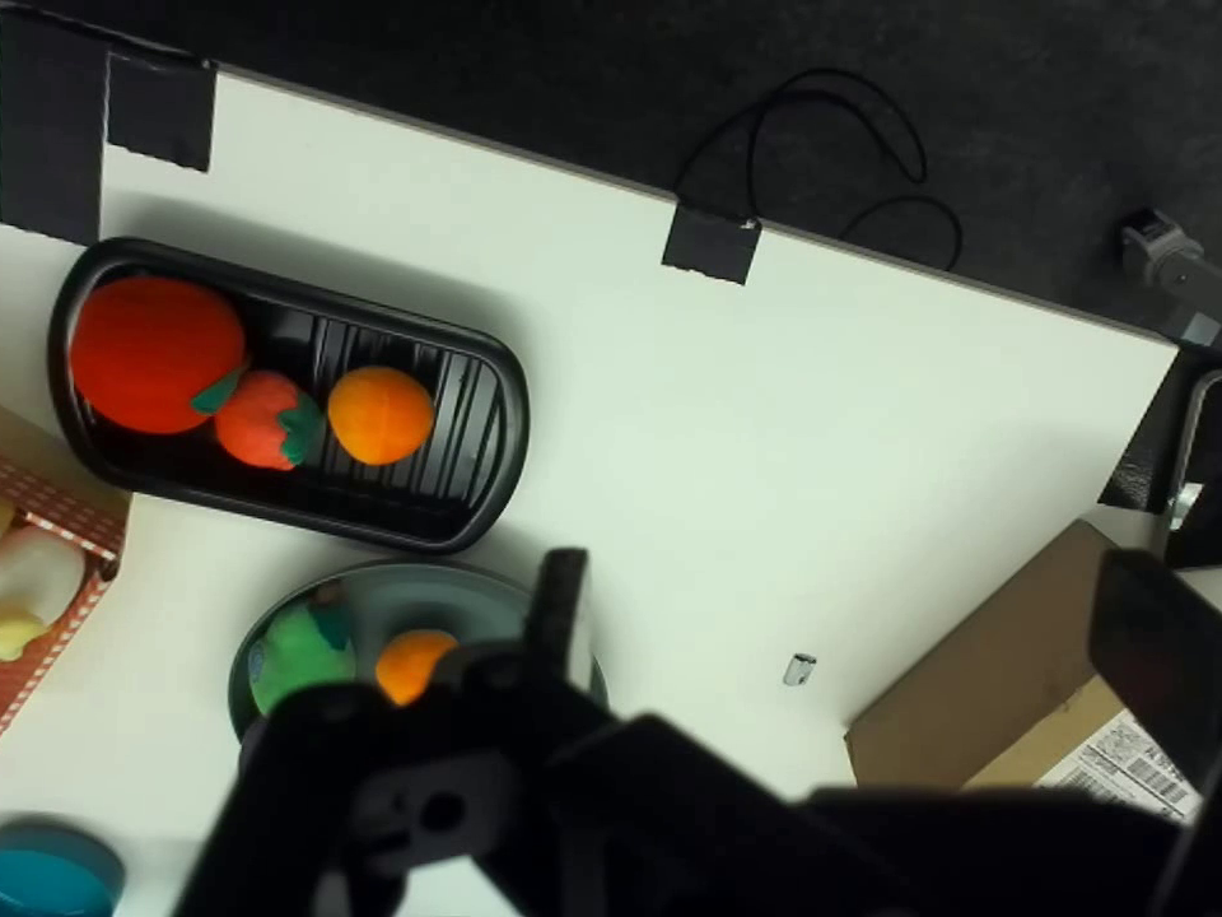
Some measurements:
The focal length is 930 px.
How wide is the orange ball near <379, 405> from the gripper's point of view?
57 mm
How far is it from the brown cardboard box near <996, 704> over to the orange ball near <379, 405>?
430 mm
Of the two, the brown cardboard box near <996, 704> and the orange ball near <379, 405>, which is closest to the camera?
the orange ball
